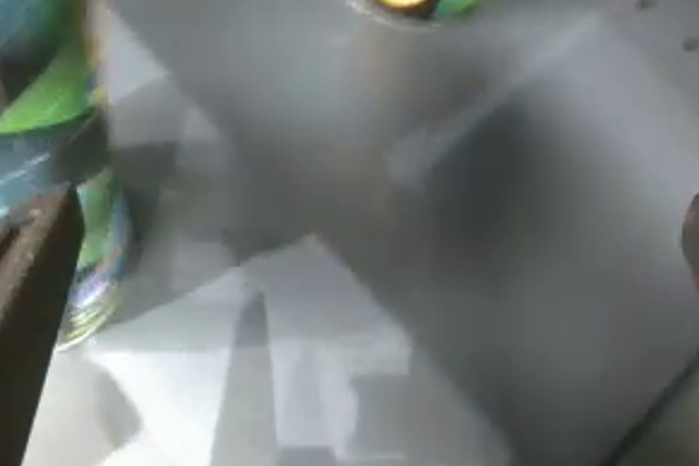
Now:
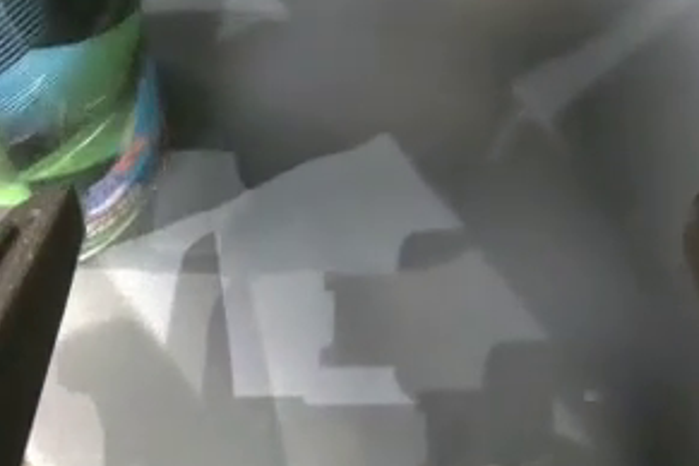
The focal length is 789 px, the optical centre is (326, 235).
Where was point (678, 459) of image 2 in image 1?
[536, 441]
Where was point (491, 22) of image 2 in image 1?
[368, 108]
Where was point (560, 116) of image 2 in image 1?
[427, 177]
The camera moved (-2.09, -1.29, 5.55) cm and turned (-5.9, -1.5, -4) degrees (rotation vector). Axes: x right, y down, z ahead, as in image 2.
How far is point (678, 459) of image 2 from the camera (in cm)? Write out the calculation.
Same point in image 1: (536, 441)
Lens distortion: small
With the camera's turn undone = (536, 441) rotated by (5.9, 1.5, 4) degrees = (541, 372)
Disparity in x = 541 - 678 = -137 px
Pixels from centre = 541 - 326 = 215 px
Depth = (focal length * move right - pixels from centre * move ahead) / disparity = (789 * (-2.09) - 215 * 5.55) / (-137) = (-1649.01 - 1193.25) / (-137) = -2842.26 / (-137) = 20.7 cm
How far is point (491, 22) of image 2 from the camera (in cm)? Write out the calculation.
Same point in image 1: (368, 108)
Lens distortion: small
With the camera's turn undone = (368, 108) rotated by (5.9, 1.5, 4) degrees = (402, 27)
Disparity in x = 402 - 491 = -89 px
Pixels from centre = 402 - 326 = 76 px
Depth = (focal length * move right - pixels from centre * move ahead) / disparity = (789 * (-2.09) - 76 * 5.55) / (-89) = (-1649.01 - 421.8) / (-89) = -2070.81 / (-89) = 23.3 cm
